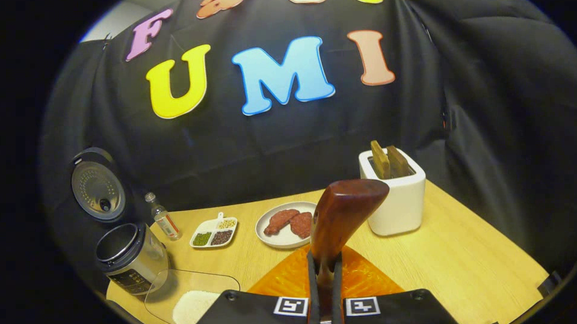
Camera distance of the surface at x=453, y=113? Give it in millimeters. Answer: 580 mm
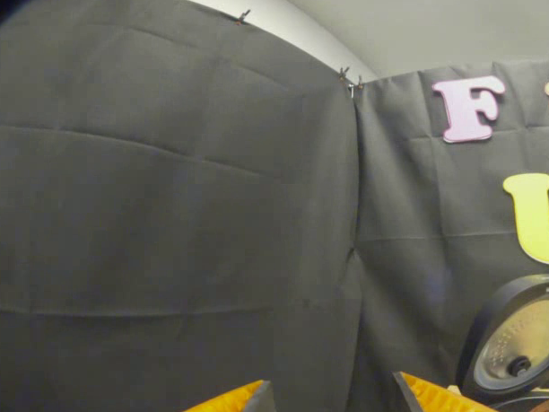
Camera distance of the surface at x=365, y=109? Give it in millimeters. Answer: 1239 mm
